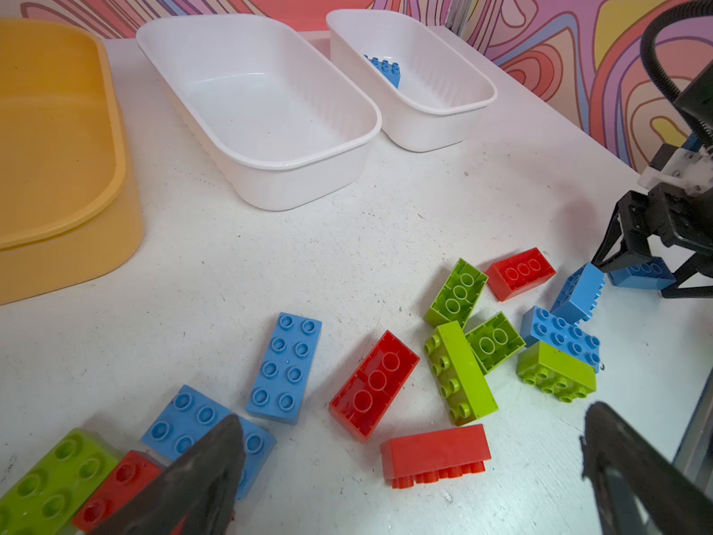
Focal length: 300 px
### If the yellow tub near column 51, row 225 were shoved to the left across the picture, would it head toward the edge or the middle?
The edge.

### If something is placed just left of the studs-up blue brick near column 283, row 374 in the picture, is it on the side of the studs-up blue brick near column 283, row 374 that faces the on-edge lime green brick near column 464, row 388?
No.

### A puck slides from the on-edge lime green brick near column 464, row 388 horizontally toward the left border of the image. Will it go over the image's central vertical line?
Yes.

